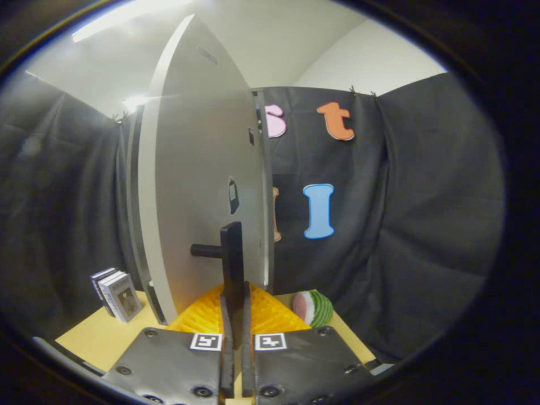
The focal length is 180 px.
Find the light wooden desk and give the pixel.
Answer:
(101, 337)

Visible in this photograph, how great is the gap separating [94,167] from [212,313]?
117.4cm

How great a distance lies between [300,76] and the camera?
183.0 cm

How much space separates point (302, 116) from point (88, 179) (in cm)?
124.9

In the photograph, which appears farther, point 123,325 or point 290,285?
point 290,285

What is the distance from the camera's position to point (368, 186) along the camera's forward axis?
87.4 cm

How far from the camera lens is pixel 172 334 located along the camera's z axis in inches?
2.13

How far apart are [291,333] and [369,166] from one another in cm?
100.3

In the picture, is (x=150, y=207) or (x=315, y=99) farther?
(x=315, y=99)

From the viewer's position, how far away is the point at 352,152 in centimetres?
87.5

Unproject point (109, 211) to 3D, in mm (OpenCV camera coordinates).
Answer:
(-967, 50, 808)

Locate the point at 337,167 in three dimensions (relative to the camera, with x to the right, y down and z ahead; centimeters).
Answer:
(34.8, -20.5, 88.7)

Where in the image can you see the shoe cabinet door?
[196,185]

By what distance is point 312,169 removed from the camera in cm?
89.7

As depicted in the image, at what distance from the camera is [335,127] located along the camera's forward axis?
0.861m

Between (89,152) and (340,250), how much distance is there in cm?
155.2

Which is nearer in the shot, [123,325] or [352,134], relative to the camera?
[123,325]

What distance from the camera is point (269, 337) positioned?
0.208 ft

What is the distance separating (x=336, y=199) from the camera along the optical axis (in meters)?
0.905
